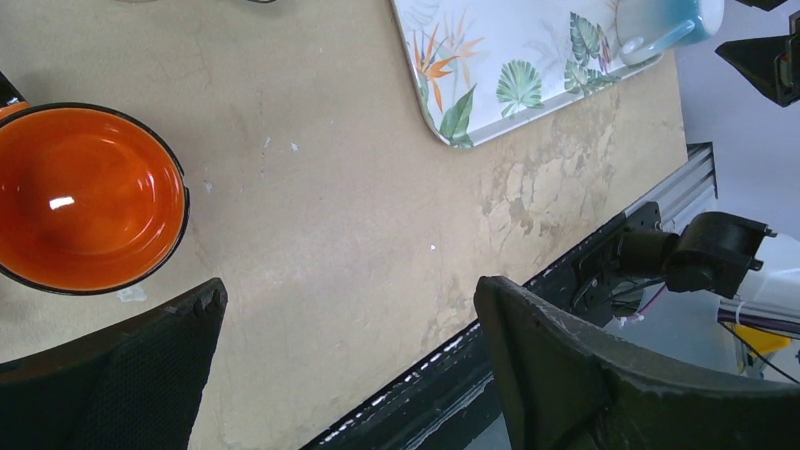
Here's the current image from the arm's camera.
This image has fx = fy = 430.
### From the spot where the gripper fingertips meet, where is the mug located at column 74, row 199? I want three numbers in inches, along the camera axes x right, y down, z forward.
[-7.0, -1.3, 4.2]

